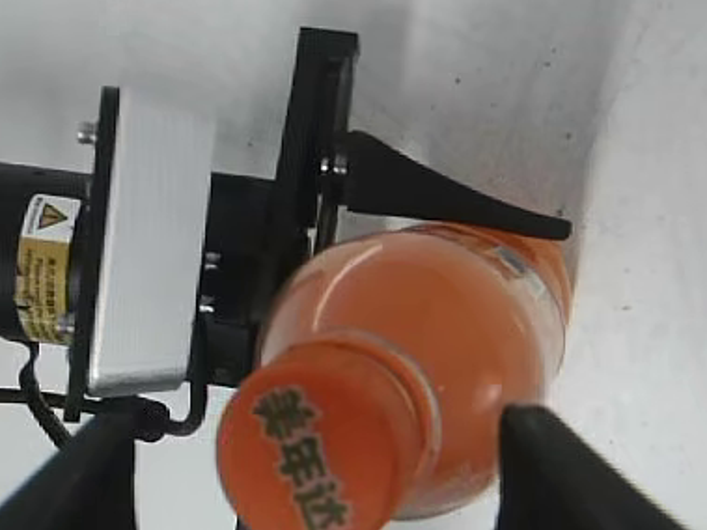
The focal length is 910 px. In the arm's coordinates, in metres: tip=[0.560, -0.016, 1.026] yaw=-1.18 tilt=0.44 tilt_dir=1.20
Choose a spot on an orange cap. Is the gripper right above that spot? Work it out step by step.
Orange cap: at (325, 435)
Going straight down, the gripper lands at: (339, 460)
Error right in the image: about -0.003 m
Error up in the image: about 0.003 m
Image right, in the arm's axes = (cos(yaw), sin(yaw)) = (cos(-1.18), sin(-1.18)) = (0.381, -0.925)
Image up, in the arm's axes = (-sin(yaw), cos(yaw)) = (0.925, 0.381)
Move = error right * image right + error up * image up = -0.003 * (0.381, -0.925) + 0.003 * (0.925, 0.381) = (0.002, 0.004) m
Goal = tip + move = (0.560, -0.016) + (0.002, 0.004) = (0.562, -0.012) m
Distance to move = sqrt(0.002^2 + 0.004^2) = 0.004 m
Lined up (within 0.02 m)? 0.004 < 0.02, so yes
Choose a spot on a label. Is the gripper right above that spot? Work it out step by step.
Label: at (47, 232)
Going straight down, the gripper lands at: (339, 460)
Error right in the image: about -0.129 m
Error up in the image: about 0.023 m
Image right, in the arm's axes = (cos(yaw), sin(yaw)) = (cos(-1.18), sin(-1.18)) = (0.381, -0.925)
Image up, in the arm's axes = (-sin(yaw), cos(yaw)) = (0.925, 0.381)
Move = error right * image right + error up * image up = -0.129 * (0.381, -0.925) + 0.023 * (0.925, 0.381) = (-0.028, 0.128) m
Goal = tip + move = (0.560, -0.016) + (-0.028, 0.128) = (0.532, 0.112) m
Distance to move = sqrt((-0.028)^2 + 0.128^2) = 0.131 m
Lined up (within 0.02 m)? 0.131 >= 0.02, so no
